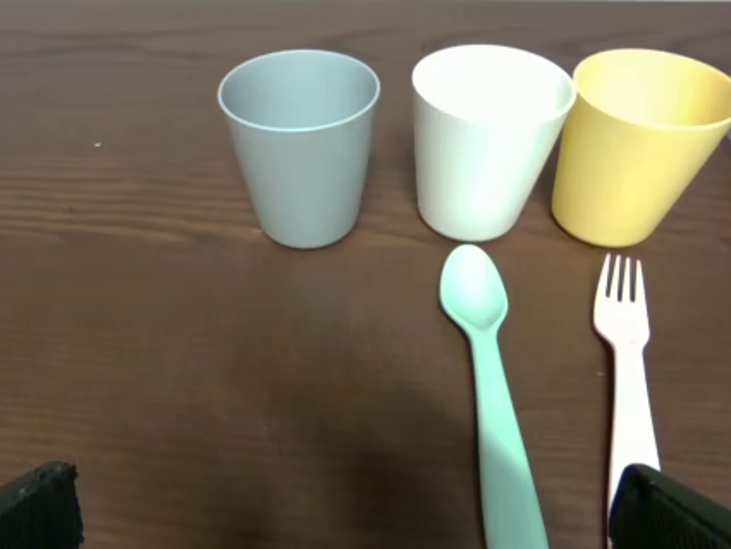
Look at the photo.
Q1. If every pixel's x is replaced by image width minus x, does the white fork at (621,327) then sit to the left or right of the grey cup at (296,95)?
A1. left

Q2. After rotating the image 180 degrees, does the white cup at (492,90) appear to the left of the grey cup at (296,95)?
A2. yes

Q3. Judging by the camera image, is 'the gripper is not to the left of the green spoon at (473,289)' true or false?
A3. false

